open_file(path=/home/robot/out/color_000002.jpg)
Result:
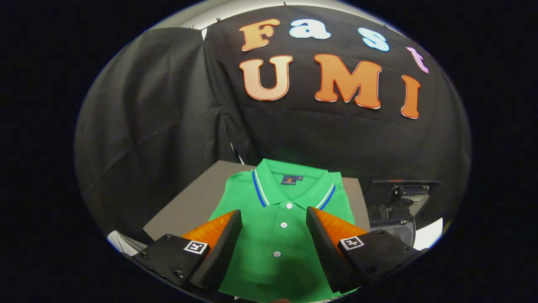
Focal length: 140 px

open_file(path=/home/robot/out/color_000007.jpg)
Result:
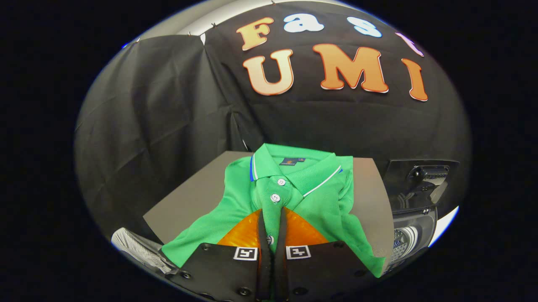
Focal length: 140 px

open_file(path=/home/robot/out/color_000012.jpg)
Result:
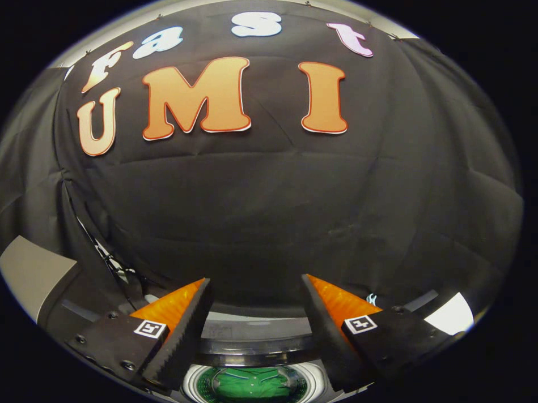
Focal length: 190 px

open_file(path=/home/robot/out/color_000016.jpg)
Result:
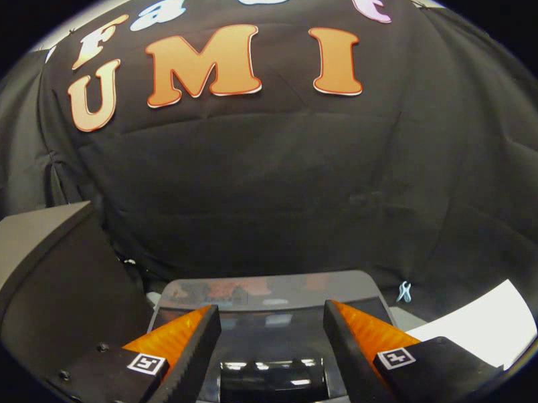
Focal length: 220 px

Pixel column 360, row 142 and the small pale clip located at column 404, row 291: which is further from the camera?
The small pale clip located at column 404, row 291

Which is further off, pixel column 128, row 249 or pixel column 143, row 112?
Pixel column 128, row 249

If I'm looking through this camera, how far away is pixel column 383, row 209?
76.6 cm

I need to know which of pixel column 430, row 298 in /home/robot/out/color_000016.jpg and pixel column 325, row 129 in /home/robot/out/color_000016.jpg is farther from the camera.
Pixel column 430, row 298 in /home/robot/out/color_000016.jpg

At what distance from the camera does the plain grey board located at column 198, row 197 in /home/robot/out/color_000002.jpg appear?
25.0 cm

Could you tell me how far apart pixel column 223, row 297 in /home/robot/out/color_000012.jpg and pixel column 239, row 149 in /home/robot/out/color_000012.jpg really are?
86.7 cm

